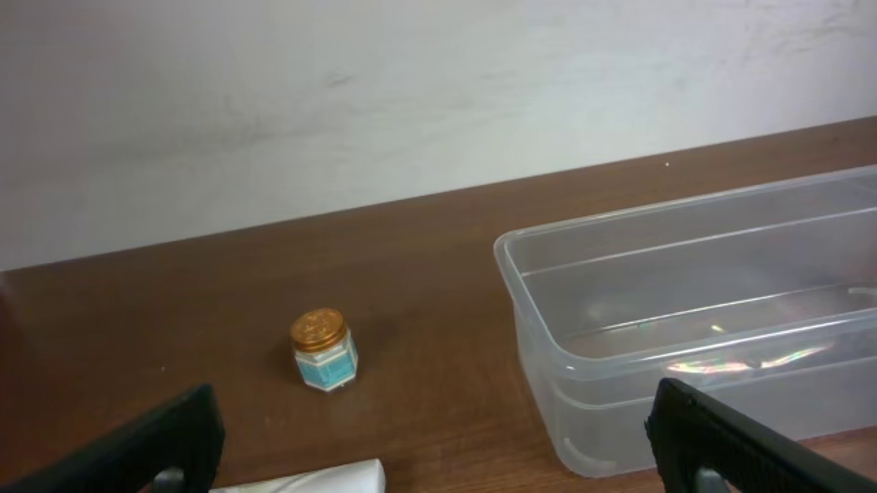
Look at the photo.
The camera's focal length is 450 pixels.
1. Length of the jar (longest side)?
Somewhere around 2.3 inches.
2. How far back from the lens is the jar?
Depth: 12.4 inches.
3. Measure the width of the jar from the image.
I'd put it at 1.6 inches.
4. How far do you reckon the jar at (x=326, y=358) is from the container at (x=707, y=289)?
I get 11.5 inches.
